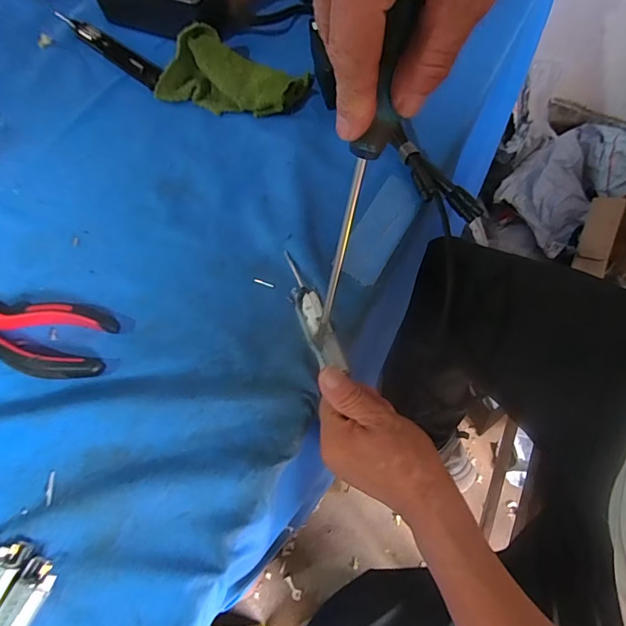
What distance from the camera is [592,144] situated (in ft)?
2.833

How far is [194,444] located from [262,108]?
0.320m

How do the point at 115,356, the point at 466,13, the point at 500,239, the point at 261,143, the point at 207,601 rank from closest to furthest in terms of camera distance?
the point at 466,13 < the point at 207,601 < the point at 115,356 < the point at 261,143 < the point at 500,239

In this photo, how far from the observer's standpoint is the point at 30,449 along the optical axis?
0.343m

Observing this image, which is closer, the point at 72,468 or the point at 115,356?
the point at 72,468

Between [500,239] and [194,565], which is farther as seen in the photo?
[500,239]

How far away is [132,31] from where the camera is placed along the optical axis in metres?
0.547

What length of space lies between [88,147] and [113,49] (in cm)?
12.3

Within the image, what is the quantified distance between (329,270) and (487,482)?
0.710 metres

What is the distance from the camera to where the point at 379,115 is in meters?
0.222

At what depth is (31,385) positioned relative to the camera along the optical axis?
0.364 m

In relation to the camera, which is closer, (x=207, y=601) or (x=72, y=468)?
(x=207, y=601)

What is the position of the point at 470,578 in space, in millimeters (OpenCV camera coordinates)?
(96, 161, 248)

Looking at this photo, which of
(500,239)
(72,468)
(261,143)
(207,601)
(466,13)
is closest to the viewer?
(466,13)

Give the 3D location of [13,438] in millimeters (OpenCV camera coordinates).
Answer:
(-204, 90, 346)

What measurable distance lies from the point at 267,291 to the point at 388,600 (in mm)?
340

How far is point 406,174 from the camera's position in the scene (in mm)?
416

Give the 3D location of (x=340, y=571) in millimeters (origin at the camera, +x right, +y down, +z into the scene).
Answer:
(59, 502, 834)

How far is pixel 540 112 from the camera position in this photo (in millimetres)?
867

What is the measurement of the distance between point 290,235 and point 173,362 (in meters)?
0.139

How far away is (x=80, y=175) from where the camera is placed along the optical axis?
46.1 centimetres

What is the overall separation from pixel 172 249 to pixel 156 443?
0.165m

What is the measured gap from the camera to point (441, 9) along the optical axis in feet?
0.578
